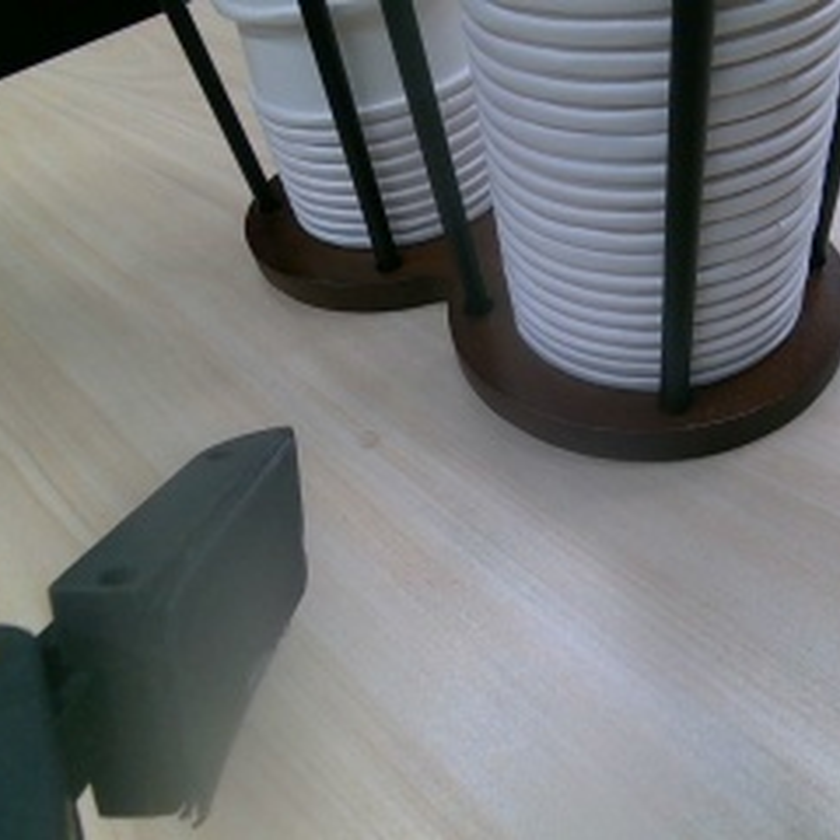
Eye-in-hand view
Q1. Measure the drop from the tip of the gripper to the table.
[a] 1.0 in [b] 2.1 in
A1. [b] 2.1 in

